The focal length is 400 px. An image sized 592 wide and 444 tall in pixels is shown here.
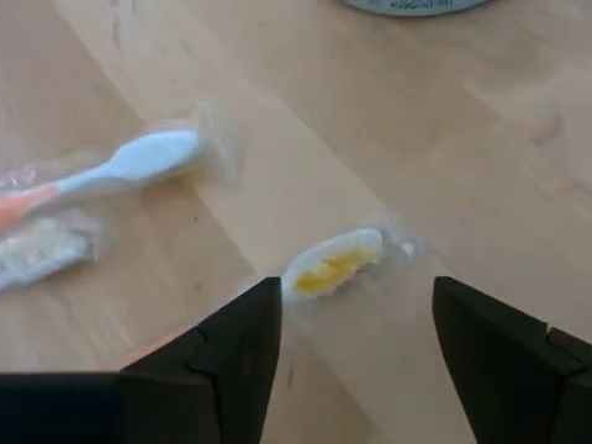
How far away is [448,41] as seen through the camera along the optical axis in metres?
0.141

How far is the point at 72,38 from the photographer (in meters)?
0.196

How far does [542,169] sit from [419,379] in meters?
0.075

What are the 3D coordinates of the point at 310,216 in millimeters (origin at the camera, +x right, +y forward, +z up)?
(5, 137, 2)

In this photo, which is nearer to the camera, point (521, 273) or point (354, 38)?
point (521, 273)

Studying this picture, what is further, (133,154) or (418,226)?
(133,154)

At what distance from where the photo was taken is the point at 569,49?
128 mm

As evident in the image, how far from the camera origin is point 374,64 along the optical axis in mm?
147

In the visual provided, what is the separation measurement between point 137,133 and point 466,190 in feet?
0.426

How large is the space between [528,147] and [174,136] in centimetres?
12.6

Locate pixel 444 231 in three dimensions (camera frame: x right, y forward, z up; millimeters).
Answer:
(47, 124, -3)

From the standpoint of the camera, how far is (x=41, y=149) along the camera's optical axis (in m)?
0.180

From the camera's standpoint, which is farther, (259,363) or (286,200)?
(286,200)

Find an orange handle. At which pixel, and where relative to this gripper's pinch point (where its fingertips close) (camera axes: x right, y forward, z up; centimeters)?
[107, 173], offset (-9.2, 5.5, 3.9)

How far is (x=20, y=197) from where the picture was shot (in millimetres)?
176

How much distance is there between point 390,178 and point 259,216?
4.7 centimetres

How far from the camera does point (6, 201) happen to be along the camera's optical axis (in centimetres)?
17.7

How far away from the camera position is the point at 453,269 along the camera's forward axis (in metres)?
0.120
